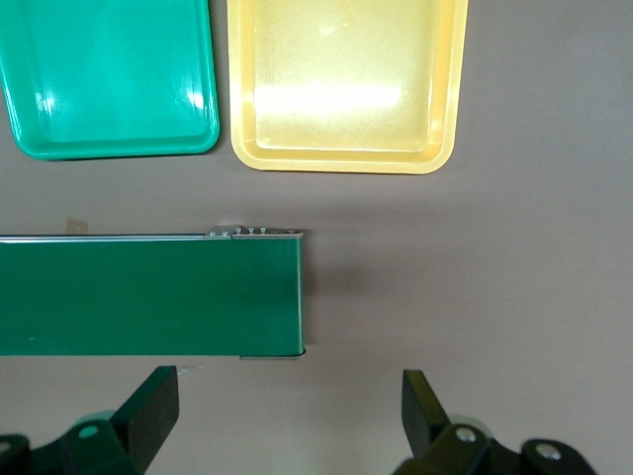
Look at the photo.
**Find the distance between pixel (309, 254) and the camera. (in centimetres) No need to be exact.**
52 cm

**Can you tell how far pixel (552, 425) is from the camera? (in centimetres) No need to be exact.**
57 cm

**depth of pixel (240, 141)
(in centimetres) No need to be exact.**
46 cm

**Which one's nearer, pixel (452, 179) or pixel (453, 415)?**
pixel (452, 179)

**dist pixel (453, 415) to pixel (240, 141)? (in centimetres) No need to be exact.**
50 cm

**Find the distance between pixel (448, 16) and the camera. (in centimetres) No need to be exact.**
43 cm

**Give me the range from the camera to pixel (592, 159). (in centimetres) No need to be exact.**
48 cm

